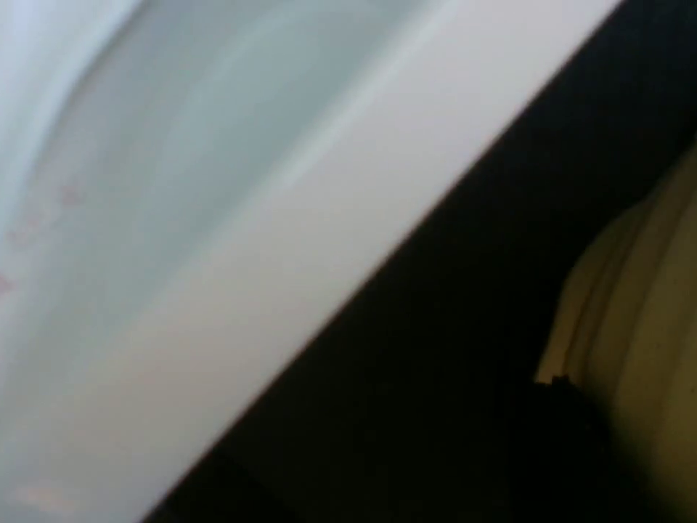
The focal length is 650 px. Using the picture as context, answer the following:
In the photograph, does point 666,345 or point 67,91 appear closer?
point 666,345

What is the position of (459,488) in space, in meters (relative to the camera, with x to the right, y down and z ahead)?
(0.031, 0.064, 0.186)

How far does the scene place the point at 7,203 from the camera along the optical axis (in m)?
0.13

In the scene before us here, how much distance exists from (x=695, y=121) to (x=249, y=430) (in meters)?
0.16

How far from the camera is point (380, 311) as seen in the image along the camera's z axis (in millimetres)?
167

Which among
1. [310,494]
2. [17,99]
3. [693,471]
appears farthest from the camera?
[310,494]

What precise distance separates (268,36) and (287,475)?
0.341 feet

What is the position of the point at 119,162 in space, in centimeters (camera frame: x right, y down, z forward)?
(-4.7, -2.0, 13.4)

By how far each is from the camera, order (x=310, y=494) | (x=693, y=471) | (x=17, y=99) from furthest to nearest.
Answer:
(x=310, y=494) > (x=17, y=99) > (x=693, y=471)

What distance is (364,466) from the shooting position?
0.17 meters

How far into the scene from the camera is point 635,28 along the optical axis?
0.604 feet

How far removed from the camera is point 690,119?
19.8 centimetres

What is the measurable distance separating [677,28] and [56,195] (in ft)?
0.56

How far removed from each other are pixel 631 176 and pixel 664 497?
0.13 metres

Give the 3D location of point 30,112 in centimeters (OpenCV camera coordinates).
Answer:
(-6.2, -2.9, 12.6)

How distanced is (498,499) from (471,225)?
0.267 feet

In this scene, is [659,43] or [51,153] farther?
[659,43]

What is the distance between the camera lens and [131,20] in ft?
0.43

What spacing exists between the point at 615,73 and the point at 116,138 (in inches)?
5.25

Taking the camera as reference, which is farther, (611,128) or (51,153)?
(611,128)

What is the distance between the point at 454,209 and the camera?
6.72 inches

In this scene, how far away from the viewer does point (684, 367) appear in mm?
86

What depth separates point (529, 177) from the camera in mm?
178
